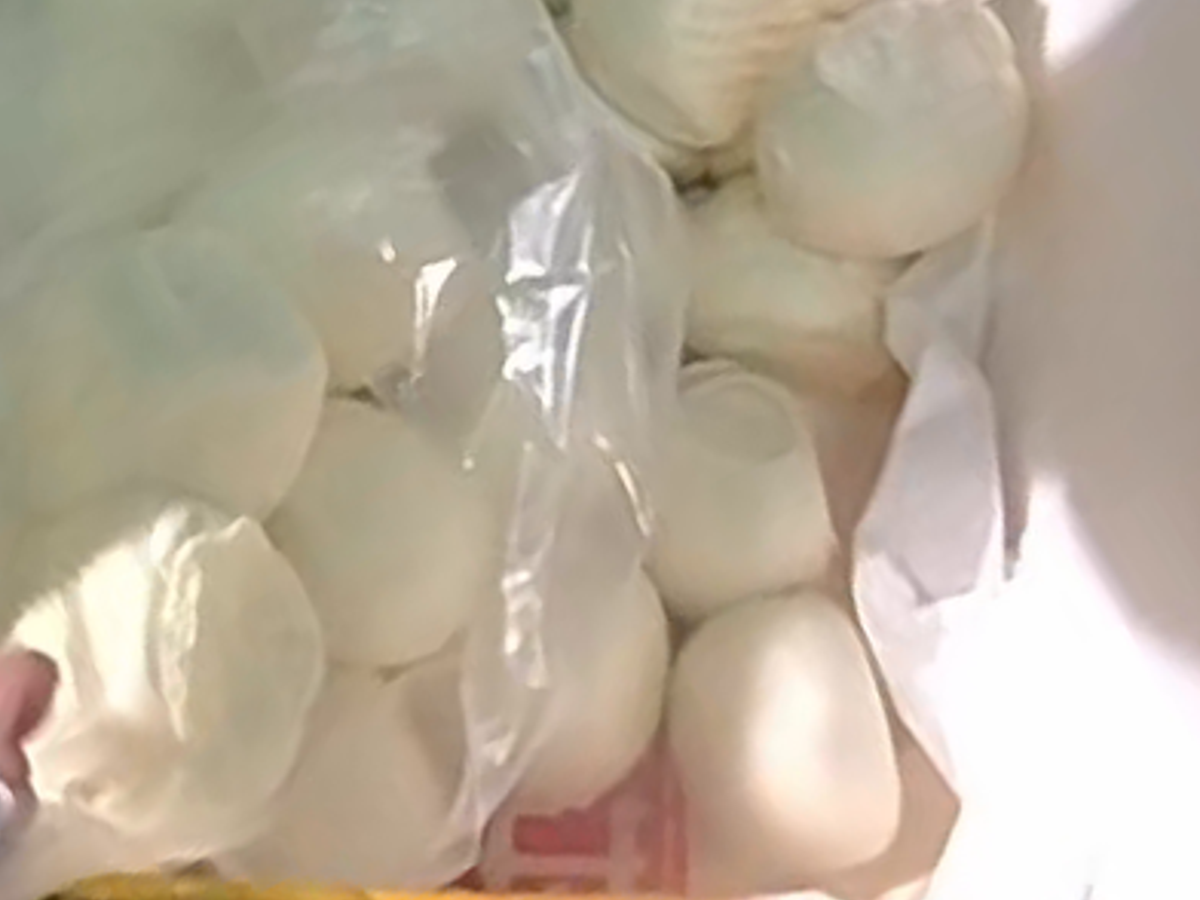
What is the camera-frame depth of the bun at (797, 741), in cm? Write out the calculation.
Opposite edges: (788, 592), (786, 892)
Physical size across the line of sight ≈ 9.6 cm
Size in pixels = √((788 − 786)² + (892 − 592)²) = 300 px
Focal length ≈ 1790 px
Depth = focal length × physical size ÷ size in pixels = 1790 × 9.6 ÷ 300 = 57.3 cm
